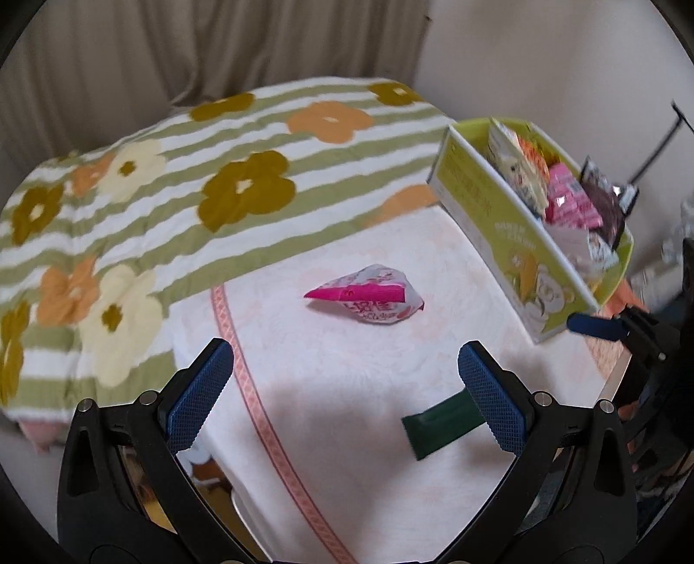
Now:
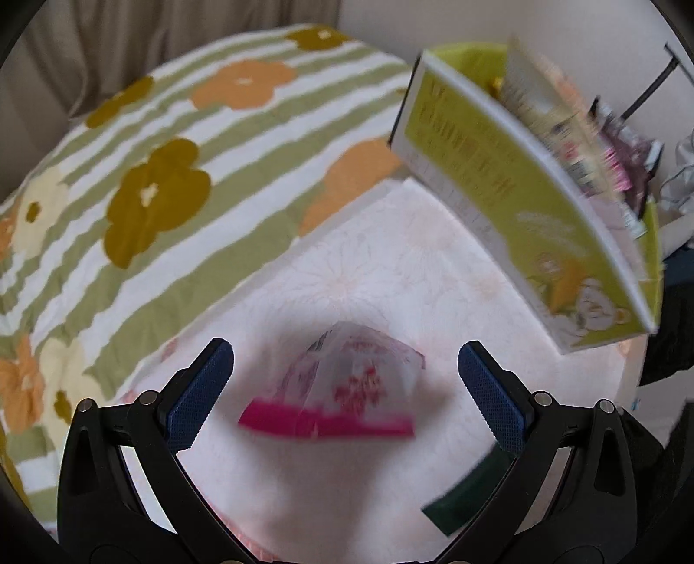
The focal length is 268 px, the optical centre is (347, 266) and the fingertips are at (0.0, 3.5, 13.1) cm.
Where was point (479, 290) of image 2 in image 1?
[470, 276]
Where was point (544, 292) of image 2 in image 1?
[515, 283]
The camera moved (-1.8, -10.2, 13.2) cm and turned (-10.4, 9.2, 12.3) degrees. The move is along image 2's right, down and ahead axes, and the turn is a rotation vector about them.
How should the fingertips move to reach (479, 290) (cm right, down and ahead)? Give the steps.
Match in image 1: (470, 276)
Lens distortion: small
With the camera's turn undone = (470, 276) rotated by (10.4, -9.2, -12.3) degrees = (417, 207)
Shift in y = 207 - 290 = -83 px
Pixels from centre = 207 - 266 = -59 px
Depth = (focal length * move down - pixels from centre * move ahead) / shift = (268 * (-10.2) - (-59) * 13.2) / (-83) = (-2733.6 - (-778.8)) / (-83) = -1954.8 / (-83) = 23.6 cm
Right of the camera ~ 12.9 cm
Down from the camera ~ 2.3 cm
From the fingertips = (right, down, depth) - fingertips = (12.9, 2.3, 23.6) - (0.0, 3.5, 13.1) = (12.9, -1.2, 10.5) cm
Between the fingers? no
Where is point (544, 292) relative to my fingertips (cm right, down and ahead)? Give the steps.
Match in image 1: (515, 283)
Lens distortion: too large to triangulate
Estimated depth ~ 20.0 cm
Right of the camera ~ 18.5 cm
Down from the camera ~ 2.4 cm
From the fingertips = (right, down, depth) - fingertips = (18.5, 2.4, 20.0) - (0.0, 3.5, 13.1) = (18.5, -1.1, 6.9) cm
Between the fingers? no
